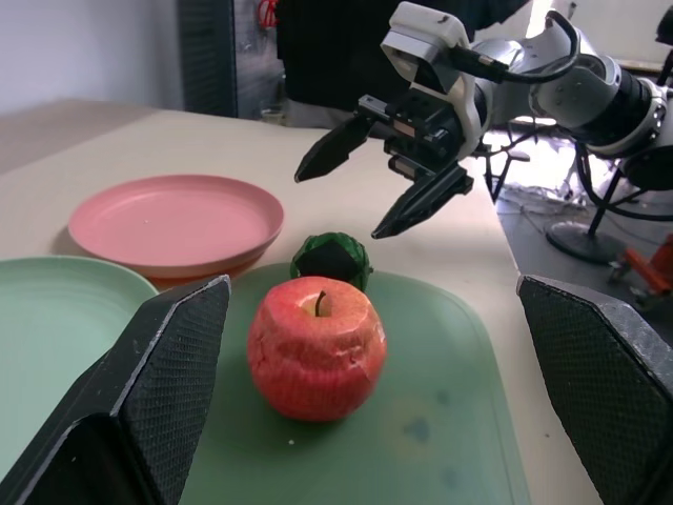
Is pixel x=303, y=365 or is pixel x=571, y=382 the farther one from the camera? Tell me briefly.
Pixel x=303, y=365 is farther.
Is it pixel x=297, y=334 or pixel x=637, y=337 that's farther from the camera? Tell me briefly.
The farther one is pixel x=297, y=334.
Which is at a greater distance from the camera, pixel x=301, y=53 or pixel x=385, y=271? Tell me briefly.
It's pixel x=301, y=53.
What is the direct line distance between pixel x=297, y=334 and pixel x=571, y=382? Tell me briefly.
approx 13.9 cm
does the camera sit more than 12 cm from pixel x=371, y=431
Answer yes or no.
Yes
